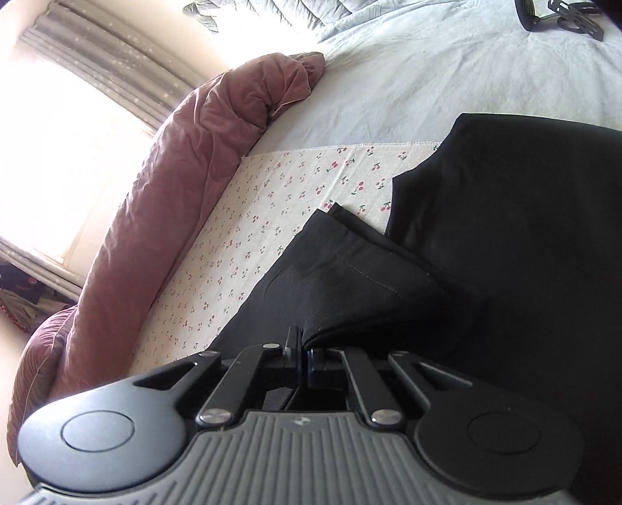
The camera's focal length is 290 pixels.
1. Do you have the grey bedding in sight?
yes
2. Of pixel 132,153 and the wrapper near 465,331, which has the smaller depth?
I can't see the wrapper here.
